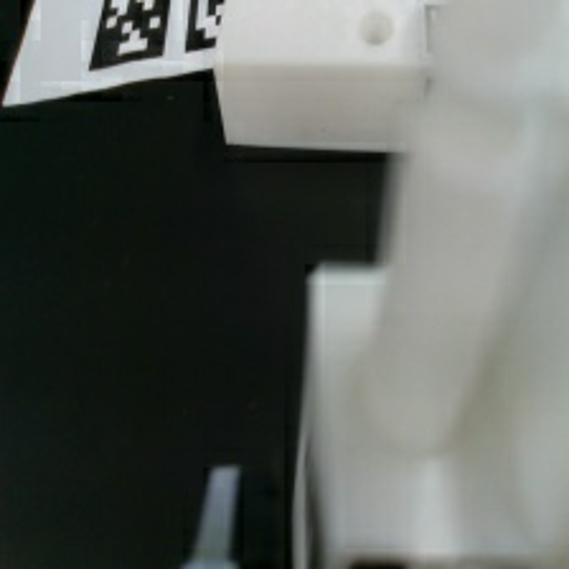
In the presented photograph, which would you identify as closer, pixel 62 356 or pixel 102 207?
pixel 62 356

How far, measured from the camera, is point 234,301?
0.588ft

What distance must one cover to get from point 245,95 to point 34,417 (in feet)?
0.403

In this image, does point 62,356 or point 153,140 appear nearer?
point 62,356

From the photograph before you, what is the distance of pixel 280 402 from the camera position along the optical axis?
0.523 feet

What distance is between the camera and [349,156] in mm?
201

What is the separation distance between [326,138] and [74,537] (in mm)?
146

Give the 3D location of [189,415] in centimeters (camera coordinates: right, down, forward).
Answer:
(-4.0, 3.1, 16.2)

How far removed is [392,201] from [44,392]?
16.2 cm

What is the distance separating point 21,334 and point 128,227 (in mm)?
54

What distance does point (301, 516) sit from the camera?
9.0 cm

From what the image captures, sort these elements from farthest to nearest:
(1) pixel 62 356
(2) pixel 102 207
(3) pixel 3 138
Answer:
(3) pixel 3 138 → (2) pixel 102 207 → (1) pixel 62 356

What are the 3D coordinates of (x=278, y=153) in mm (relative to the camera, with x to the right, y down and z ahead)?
(-5, -37, 207)

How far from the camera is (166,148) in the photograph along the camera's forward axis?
218 millimetres

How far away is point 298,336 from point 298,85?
0.068 metres

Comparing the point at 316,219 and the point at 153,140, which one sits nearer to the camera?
the point at 316,219

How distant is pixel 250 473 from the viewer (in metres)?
0.142

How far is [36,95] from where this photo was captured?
9.67 inches

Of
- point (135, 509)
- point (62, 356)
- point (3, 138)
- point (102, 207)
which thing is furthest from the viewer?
point (3, 138)

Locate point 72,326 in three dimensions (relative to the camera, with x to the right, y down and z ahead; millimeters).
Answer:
(-99, 12, 184)

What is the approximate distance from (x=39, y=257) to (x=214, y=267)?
9.1cm

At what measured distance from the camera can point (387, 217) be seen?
0.607ft

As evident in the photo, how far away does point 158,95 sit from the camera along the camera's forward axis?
0.233m
